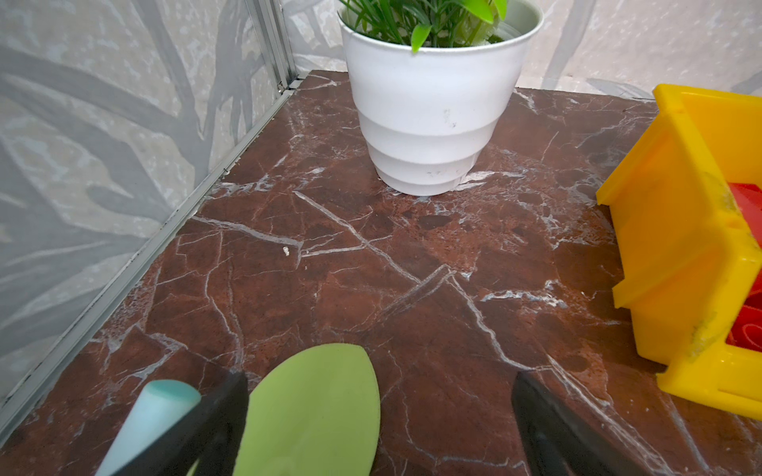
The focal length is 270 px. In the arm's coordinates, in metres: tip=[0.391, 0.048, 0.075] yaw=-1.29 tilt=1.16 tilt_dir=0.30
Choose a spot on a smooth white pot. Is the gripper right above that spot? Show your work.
Smooth white pot: at (432, 96)
Where the gripper would land: (381, 419)
Gap right in the image ≈ 0.033 m
Gap up in the image ≈ 0.136 m
Image right, in the arm's axes = (cos(yaw), sin(yaw)) = (cos(-1.29), sin(-1.29)) = (0.277, -0.961)
Image up, in the arm's axes = (-sin(yaw), cos(yaw)) = (0.961, 0.277)
Move = gap right × image right + gap up × image up = 0.033 × (0.277, -0.961) + 0.136 × (0.961, 0.277) = (0.140, 0.006) m
New position = tip + move = (0.391, 0.048) + (0.140, 0.006) = (0.531, 0.054) m
Distance to move = √(0.140² + 0.006²) = 0.140 m
Lined up (within 0.02 m)? 0.140 ≥ 0.02, so no
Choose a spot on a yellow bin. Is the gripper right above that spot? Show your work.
Yellow bin: at (689, 250)
Where the gripper would land: (381, 419)
Gap right in the image ≈ 0.150 m
Gap up in the image ≈ 0.056 m
Image right, in the arm's axes = (cos(yaw), sin(yaw)) = (cos(-1.29), sin(-1.29)) = (0.277, -0.961)
Image up, in the arm's axes = (-sin(yaw), cos(yaw)) = (0.961, 0.277)
Move = gap right × image right + gap up × image up = 0.150 × (0.277, -0.961) + 0.056 × (0.961, 0.277) = (0.095, -0.129) m
New position = tip + move = (0.391, 0.048) + (0.095, -0.129) = (0.486, -0.081) m
Distance to move = √(0.095² + (-0.129)²) = 0.160 m
Lined up (within 0.02 m)? 0.160 ≥ 0.02, so no
